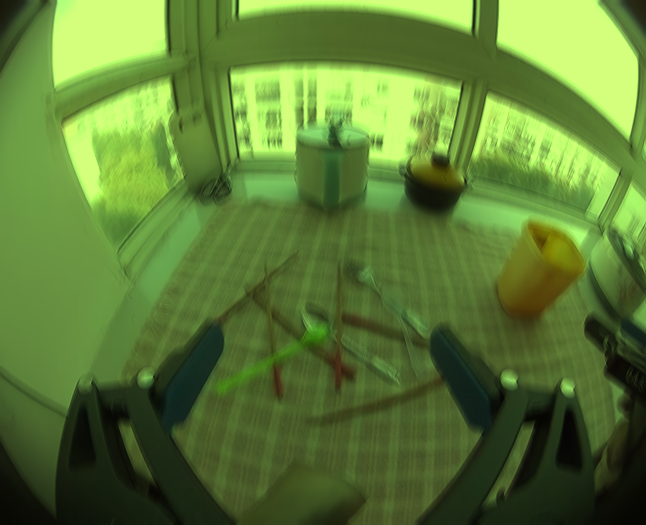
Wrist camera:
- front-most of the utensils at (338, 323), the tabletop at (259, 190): The utensils.
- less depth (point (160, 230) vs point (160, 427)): Point (160, 427).
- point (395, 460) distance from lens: 21 cm.
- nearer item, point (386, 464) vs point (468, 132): Point (386, 464).
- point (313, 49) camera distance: 43 cm.
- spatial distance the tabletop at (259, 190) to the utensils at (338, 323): 42 cm.
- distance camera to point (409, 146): 63 cm.
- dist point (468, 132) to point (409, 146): 18 cm.
